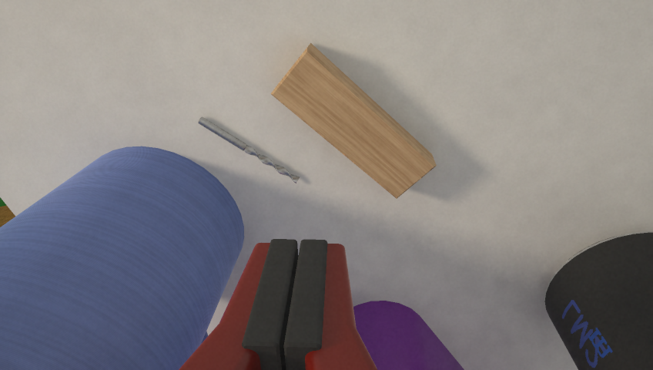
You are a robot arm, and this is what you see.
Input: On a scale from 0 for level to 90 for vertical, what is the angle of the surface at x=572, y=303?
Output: 90°.
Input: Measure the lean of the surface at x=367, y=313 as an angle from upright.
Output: 0°.
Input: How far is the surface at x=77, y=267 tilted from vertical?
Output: 0°.
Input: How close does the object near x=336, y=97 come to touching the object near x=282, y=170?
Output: 1 inch.
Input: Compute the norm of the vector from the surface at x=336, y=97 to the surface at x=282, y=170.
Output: 2 inches.
